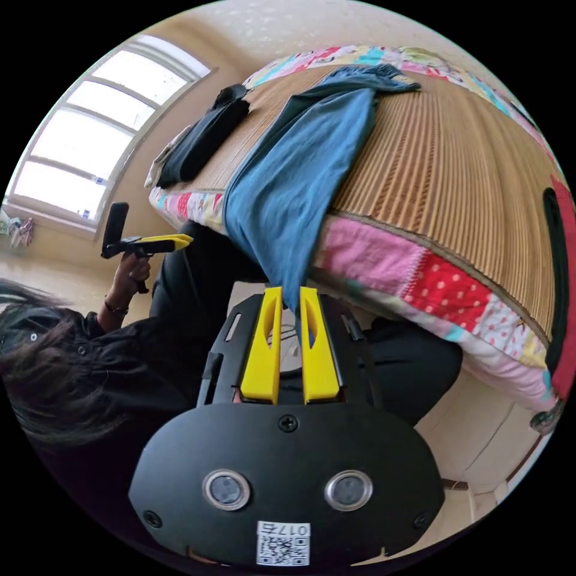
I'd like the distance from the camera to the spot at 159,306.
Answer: about 34.2 centimetres
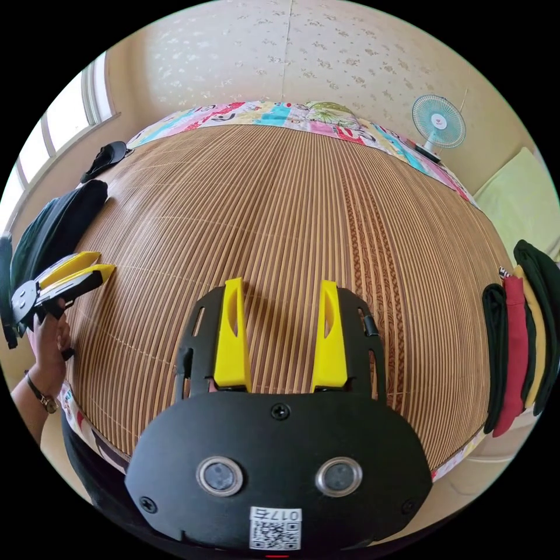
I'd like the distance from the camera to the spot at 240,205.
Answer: about 22.6 centimetres
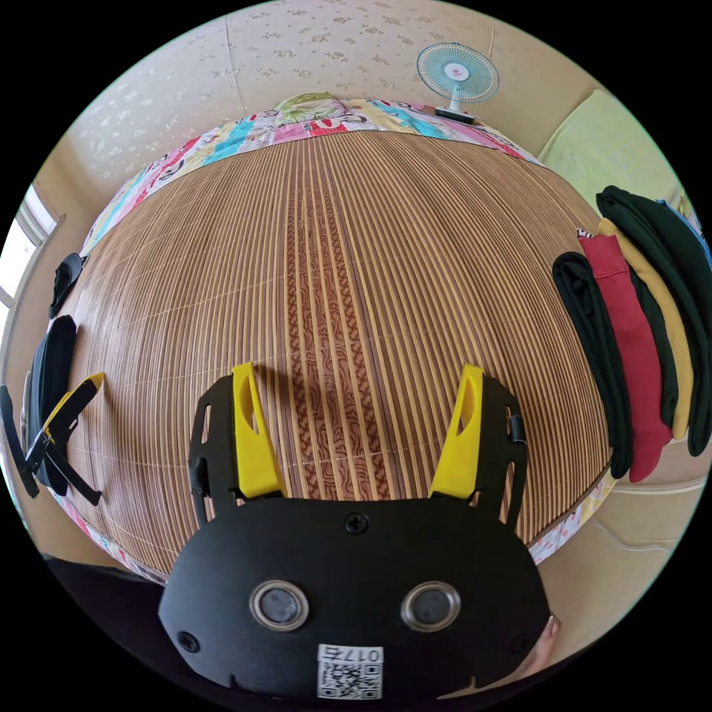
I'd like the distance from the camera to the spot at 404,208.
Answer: about 23.8 centimetres
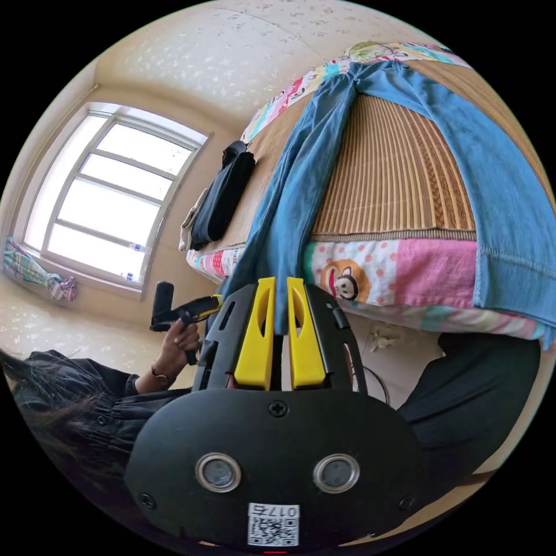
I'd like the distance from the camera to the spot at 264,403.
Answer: about 4.6 centimetres
